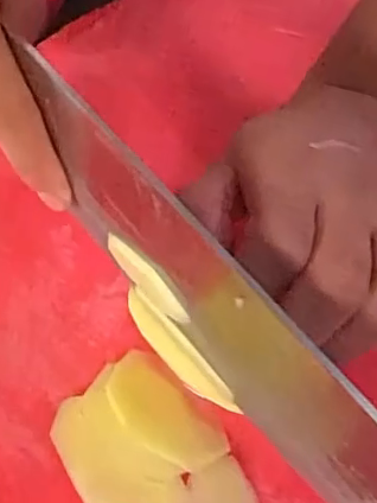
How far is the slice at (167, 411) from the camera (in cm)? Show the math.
Edges: (114, 363), (208, 465)
Physical span ~ 5.7 cm
Span in the image = sqrt((208 - 114)**2 + (465 - 363)**2) = 139 px
Focal length ~ 670 px
Depth = focal length * physical span / span in the image = 670 * 5.7 / 139 = 27.5 cm
